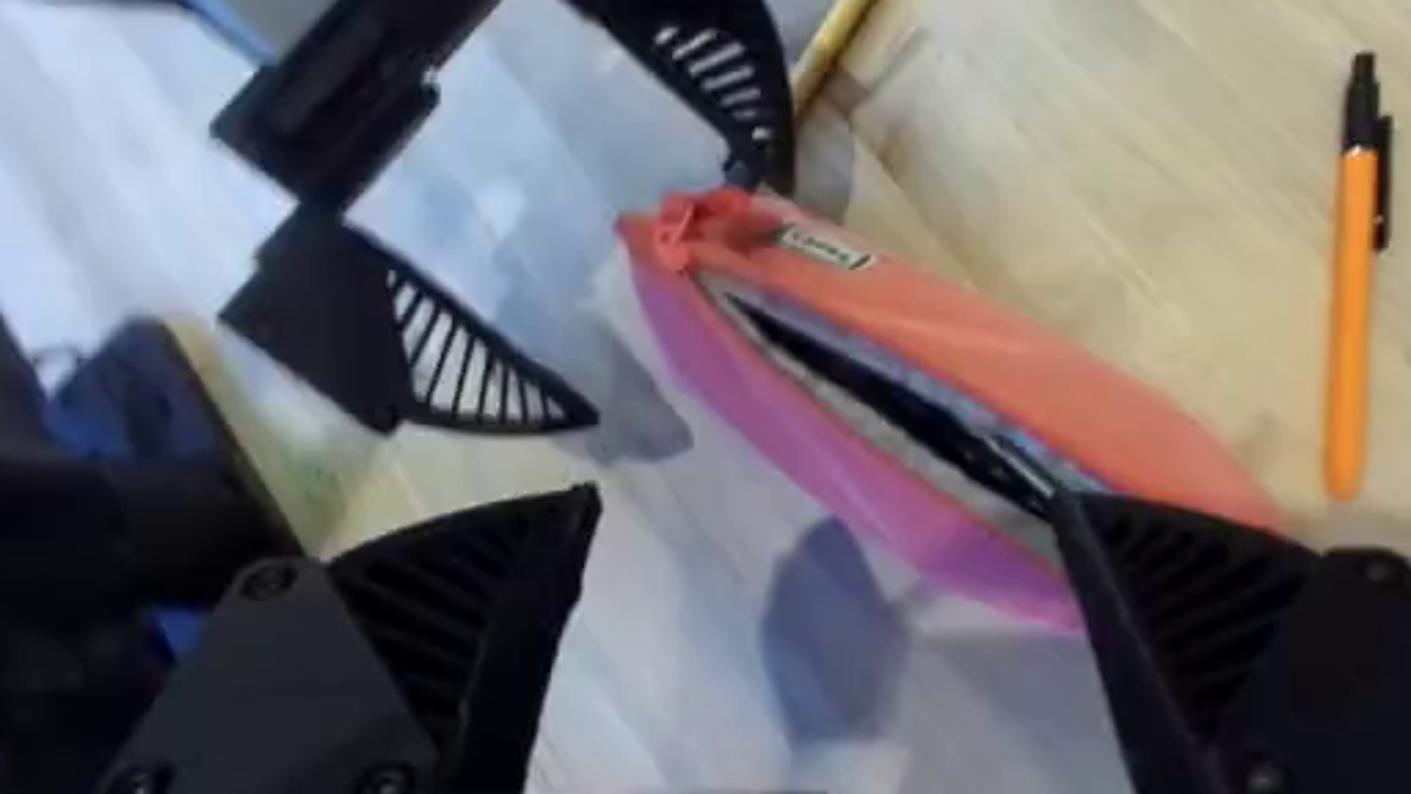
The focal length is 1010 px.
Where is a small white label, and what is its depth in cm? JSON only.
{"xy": [800, 241], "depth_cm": 30.7}
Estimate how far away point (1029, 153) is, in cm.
35.2
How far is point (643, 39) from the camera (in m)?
0.284
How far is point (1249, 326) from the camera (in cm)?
32.7
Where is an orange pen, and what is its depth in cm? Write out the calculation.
Location: (1365, 164)
Edge pixels: (1348, 498), (1370, 54)
Size in pixels = sqrt((1370 - 1348)**2 + (498 - 54)**2) = 445 px
Physical size ~ 14.0 cm
Distance from the camera = focal length * physical size / size in pixels = 1010 * 14.0 / 445 = 31.8 cm
